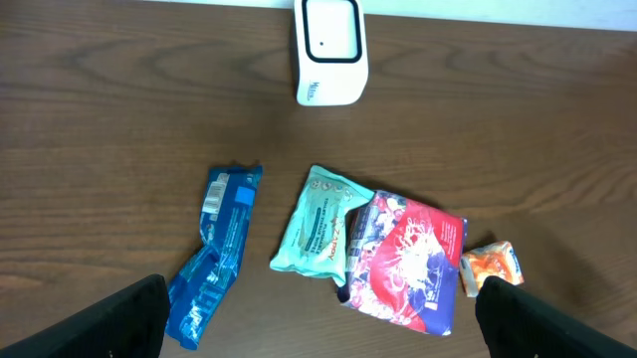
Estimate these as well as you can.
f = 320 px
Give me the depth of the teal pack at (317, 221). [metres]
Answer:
0.35 metres
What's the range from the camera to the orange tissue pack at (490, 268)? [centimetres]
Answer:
38 centimetres
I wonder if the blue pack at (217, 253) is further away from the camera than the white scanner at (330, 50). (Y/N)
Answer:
N
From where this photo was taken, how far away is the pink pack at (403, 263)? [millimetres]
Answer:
328 millimetres
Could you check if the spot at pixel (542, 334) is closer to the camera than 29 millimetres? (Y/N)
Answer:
N
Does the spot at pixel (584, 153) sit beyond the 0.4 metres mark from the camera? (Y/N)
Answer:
Y
